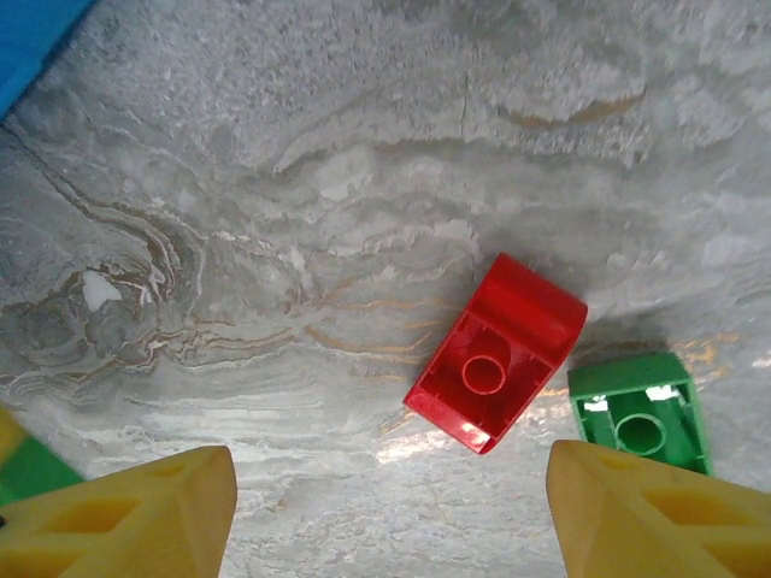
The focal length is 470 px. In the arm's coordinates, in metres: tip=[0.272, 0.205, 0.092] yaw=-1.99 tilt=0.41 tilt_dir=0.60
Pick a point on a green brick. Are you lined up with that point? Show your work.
Green brick: at (619, 410)
Where the gripper would land: (455, 360)
Offset right in the picture ≈ 0.048 m
Offset up in the picture ≈ -0.010 m
Picture right, in the arm's axes = (cos(yaw), sin(yaw)) = (cos(-1.99), sin(-1.99)) = (-0.407, -0.913)
Picture up, in the arm's axes = (-sin(yaw), cos(yaw)) = (0.913, -0.407)
Move = offset right * picture right + offset up * picture up = 0.048 * (-0.407, -0.913) + (-0.010) * (0.913, -0.407) = (-0.029, -0.040) m
Goal = tip + move = (0.272, 0.205) + (-0.029, -0.040) = (0.243, 0.165) m
Length of the move = sqrt((-0.029)^2 + (-0.040)^2) = 0.049 m
Lined up (within 0.02 m)? 0.049 >= 0.02, so no
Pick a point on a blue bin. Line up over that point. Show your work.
Blue bin: at (33, 24)
Where the gripper would land: (455, 360)
Offset right in the picture ≈ -0.134 m
Offset up in the picture ≈ 0.107 m
Picture right, in the arm's axes = (cos(yaw), sin(yaw)) = (cos(-1.99), sin(-1.99)) = (-0.407, -0.913)
Picture up, in the arm's axes = (-sin(yaw), cos(yaw)) = (0.913, -0.407)
Move = offset right * picture right + offset up * picture up = -0.134 * (-0.407, -0.913) + 0.107 * (0.913, -0.407) = (0.152, 0.079) m
Goal = tip + move = (0.272, 0.205) + (0.152, 0.079) = (0.424, 0.284) m
Length of the move = sqrt(0.152^2 + 0.079^2) = 0.171 m
Lined up already (within 0.02 m)? 0.171 >= 0.02, so no
